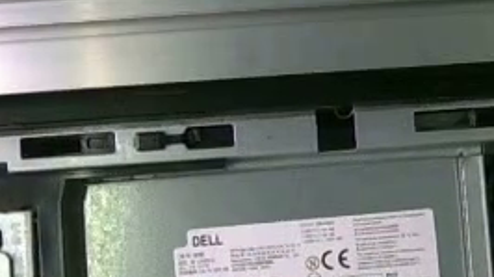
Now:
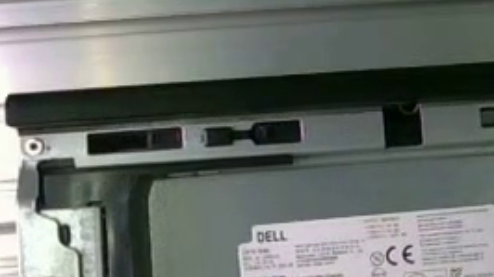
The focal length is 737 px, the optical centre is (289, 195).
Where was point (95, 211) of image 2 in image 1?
[27, 215]
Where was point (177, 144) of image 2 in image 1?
[110, 148]
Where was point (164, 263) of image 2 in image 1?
[99, 267]
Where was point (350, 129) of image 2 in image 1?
[283, 133]
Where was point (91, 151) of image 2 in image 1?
[25, 155]
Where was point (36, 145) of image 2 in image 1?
out of view
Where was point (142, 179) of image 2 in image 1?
[75, 183]
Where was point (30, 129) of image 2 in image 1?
out of view
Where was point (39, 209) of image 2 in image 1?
out of view
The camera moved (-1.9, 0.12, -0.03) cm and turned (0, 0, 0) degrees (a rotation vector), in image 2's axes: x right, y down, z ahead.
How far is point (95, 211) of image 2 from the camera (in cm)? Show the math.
In image 1: (27, 215)
Lens distortion: small
Corrected for the turn = (27, 215) rotated by (0, 0, 0) degrees = (27, 215)
Disparity in x = 27 − 95 = -68 px
Pixels from centre = 27 − 289 = -262 px
Depth = (focal length × move right − pixels from centre × move ahead) ÷ disparity = (737 × (-1.9) − (-262) × (-0.03)) ÷ (-68) = (-1400.3 − 7.86) ÷ (-68) = -1408.16 ÷ (-68) = 20.7 cm
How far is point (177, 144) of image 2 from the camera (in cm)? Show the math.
In image 1: (110, 148)
Lens distortion: small
Corrected for the turn = (110, 148) rotated by (0, 0, 0) degrees = (110, 148)
Disparity in x = 110 − 177 = -67 px
Pixels from centre = 110 − 289 = -179 px
Depth = (focal length × move right − pixels from centre × move ahead) ÷ disparity = (737 × (-1.9) − (-179) × (-0.03)) ÷ (-67) = (-1400.3 − 5.37) ÷ (-67) = -1405.67 ÷ (-67) = 21.0 cm
